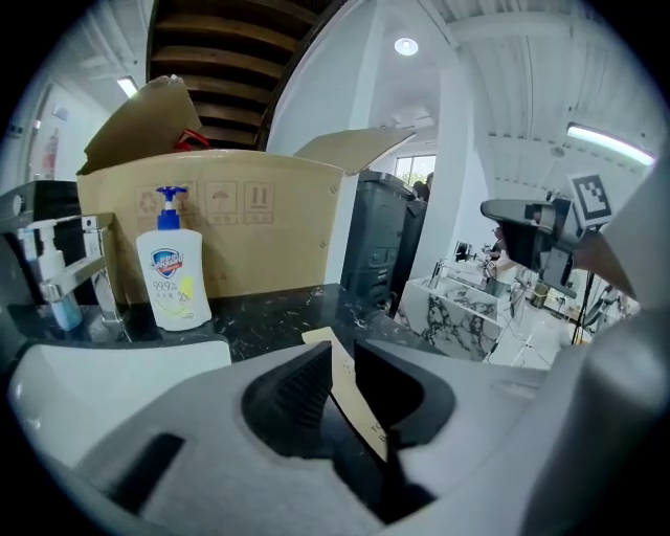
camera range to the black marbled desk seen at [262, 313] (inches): 10.1
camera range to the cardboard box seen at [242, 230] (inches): 9.4
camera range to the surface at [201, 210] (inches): 7.4
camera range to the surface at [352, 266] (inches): 37.5
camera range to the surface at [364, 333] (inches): 10.2
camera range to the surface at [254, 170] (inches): 8.0
